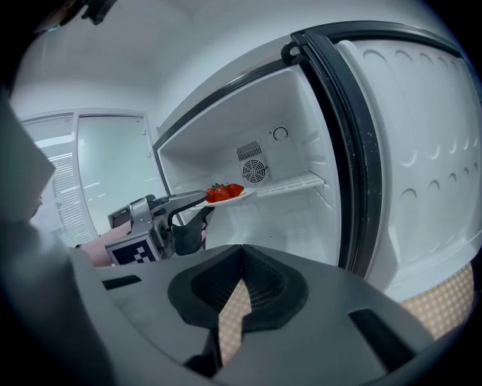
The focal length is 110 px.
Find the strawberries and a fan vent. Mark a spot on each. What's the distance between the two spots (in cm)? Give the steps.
Strawberries: at (225, 191), depth ≈ 22.9 cm
Fan vent: at (253, 173), depth ≈ 39.2 cm
Offset in the image plane ≈ 9.7 cm
Depth offset = 39.2 - 22.9 = 16.3 cm
Straight-line distance = sqrt(offset in the image plane^2 + depth offset^2) = sqrt(9.7^2 + 16.3^2) = 19.0 cm
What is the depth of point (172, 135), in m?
0.23
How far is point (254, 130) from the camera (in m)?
0.35
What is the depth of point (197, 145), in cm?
32.5
